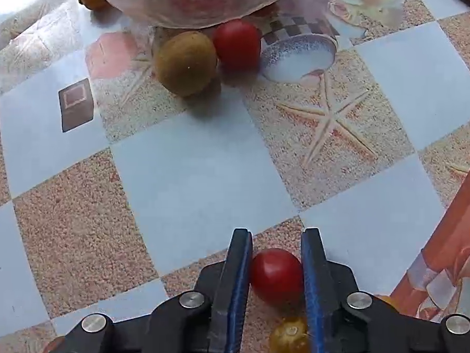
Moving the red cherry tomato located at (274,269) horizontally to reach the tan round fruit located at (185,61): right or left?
left
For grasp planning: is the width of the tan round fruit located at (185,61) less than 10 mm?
No.
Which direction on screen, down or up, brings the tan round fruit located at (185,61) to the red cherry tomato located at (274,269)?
down
